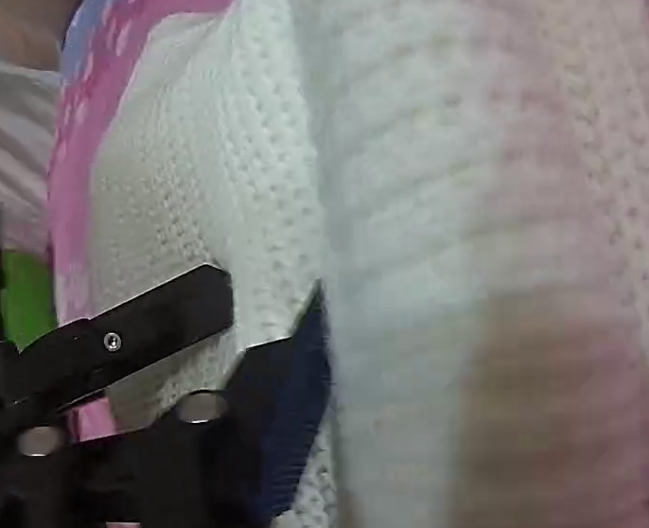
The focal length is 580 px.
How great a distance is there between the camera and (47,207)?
0.893m

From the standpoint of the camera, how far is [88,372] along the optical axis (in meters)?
0.159

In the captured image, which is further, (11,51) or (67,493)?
(11,51)

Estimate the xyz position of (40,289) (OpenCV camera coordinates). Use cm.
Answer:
(-41.5, 5.6, 79.0)

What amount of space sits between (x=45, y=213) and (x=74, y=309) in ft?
1.380

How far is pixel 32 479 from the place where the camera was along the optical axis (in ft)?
0.245

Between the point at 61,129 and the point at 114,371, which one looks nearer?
the point at 114,371

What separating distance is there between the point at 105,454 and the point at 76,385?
8.3cm

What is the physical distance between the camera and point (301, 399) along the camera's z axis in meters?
0.094

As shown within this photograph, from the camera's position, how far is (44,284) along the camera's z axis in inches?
31.54

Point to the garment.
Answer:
[449, 40]

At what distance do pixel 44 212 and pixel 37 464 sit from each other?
102.5 cm

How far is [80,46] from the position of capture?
0.779m

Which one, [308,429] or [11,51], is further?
[11,51]

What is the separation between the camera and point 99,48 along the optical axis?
0.644 metres

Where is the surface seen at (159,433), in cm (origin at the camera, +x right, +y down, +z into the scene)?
(-2.5, 2.5, 8.2)

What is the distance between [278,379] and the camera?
0.302 feet

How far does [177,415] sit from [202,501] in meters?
0.018
